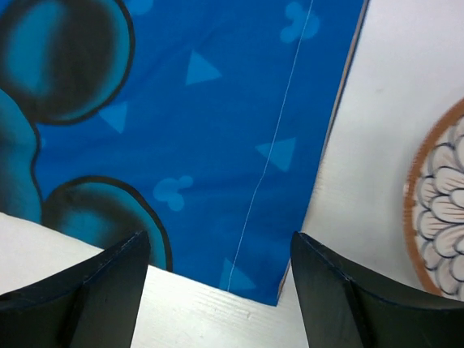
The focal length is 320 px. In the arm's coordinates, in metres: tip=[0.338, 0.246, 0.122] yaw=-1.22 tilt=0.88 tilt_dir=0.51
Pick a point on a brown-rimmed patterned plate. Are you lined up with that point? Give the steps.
Brown-rimmed patterned plate: at (443, 188)
Going straight down, the gripper lands at: (248, 220)
Offset right in the image ≈ 0.148 m
Offset up in the image ≈ 0.025 m
Image right, in the arm's axes = (cos(yaw), sin(yaw)) = (cos(-1.22), sin(-1.22)) = (0.344, -0.939)
Image up, in the arm's axes = (-sin(yaw), cos(yaw)) = (0.939, 0.344)
Move = offset right * image right + offset up * image up = 0.148 * (0.344, -0.939) + 0.025 * (0.939, 0.344) = (0.074, -0.130) m
Goal = tip + move = (0.338, 0.246) + (0.074, -0.130) = (0.412, 0.116) m
Length of the move = sqrt(0.074^2 + (-0.130)^2) = 0.150 m
Lined up (within 0.02 m)? 0.150 >= 0.02, so no
